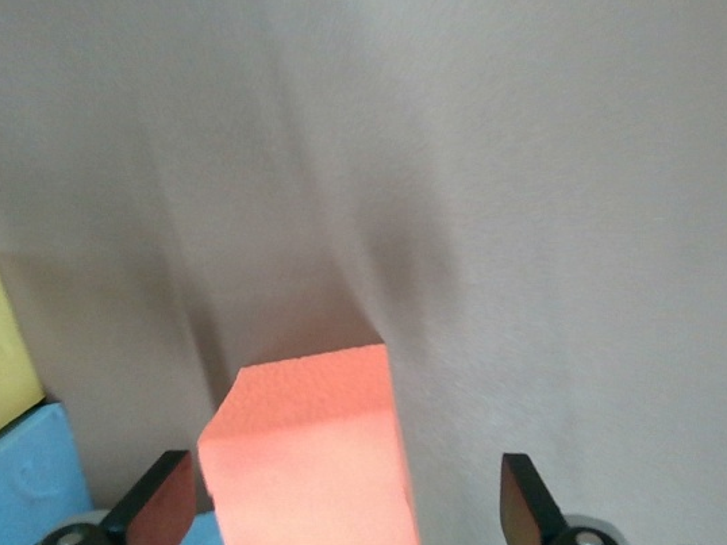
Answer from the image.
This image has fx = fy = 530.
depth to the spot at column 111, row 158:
0.193 meters.
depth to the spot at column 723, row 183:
0.196 meters.
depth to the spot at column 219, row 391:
0.211 meters.
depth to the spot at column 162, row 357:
0.208 meters.
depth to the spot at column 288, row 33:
0.185 meters.
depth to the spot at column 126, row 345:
0.207 meters.
